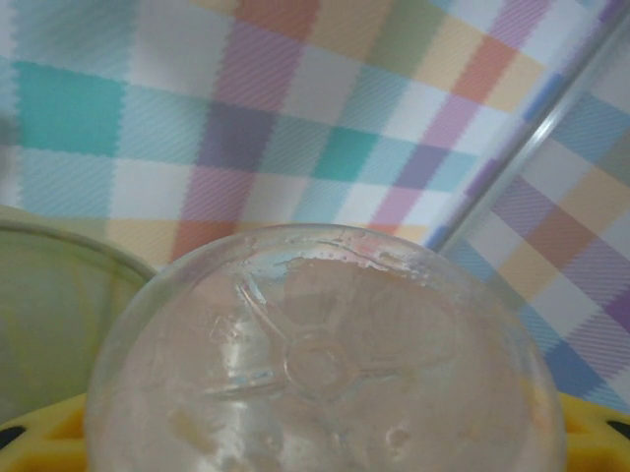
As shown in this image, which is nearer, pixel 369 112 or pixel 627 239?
pixel 369 112

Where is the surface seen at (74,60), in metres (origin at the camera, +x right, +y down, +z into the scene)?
(-0.214, -0.161, 0.348)

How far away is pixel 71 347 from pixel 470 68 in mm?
612

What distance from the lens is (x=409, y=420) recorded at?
64mm

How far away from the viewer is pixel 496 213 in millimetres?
810

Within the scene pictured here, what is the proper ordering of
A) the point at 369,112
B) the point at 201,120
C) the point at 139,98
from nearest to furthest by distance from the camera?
1. the point at 139,98
2. the point at 201,120
3. the point at 369,112

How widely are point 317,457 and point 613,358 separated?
2.570 ft

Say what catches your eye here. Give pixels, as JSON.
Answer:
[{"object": "clear bottle", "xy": [320, 334]}]

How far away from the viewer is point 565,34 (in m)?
0.606

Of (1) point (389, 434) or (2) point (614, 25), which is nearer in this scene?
(1) point (389, 434)

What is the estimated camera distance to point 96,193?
1.462ft

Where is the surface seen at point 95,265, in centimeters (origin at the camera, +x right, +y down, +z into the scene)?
(-16.4, 2.1, 29.4)

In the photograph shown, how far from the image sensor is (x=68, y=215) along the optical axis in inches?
17.69

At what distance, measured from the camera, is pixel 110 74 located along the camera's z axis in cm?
36.8

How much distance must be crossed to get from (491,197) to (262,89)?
22.41 inches

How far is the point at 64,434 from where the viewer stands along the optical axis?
0.216 ft

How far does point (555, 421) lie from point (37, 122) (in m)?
0.453

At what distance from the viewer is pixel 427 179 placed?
71.1 cm
